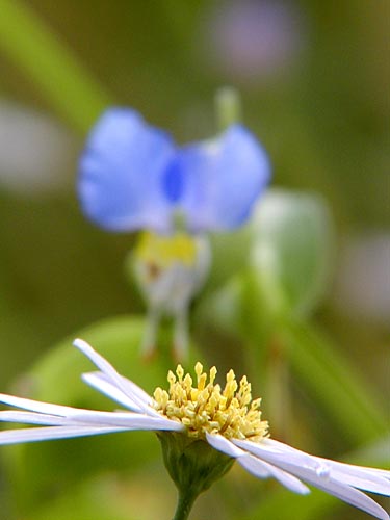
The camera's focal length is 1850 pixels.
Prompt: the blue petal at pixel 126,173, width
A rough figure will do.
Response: 0.01 metres

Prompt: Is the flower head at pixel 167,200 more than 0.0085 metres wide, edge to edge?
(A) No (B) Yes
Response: B

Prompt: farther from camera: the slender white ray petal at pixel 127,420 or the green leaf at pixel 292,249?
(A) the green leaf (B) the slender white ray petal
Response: A

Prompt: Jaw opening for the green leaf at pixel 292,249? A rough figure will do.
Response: 0.01 metres

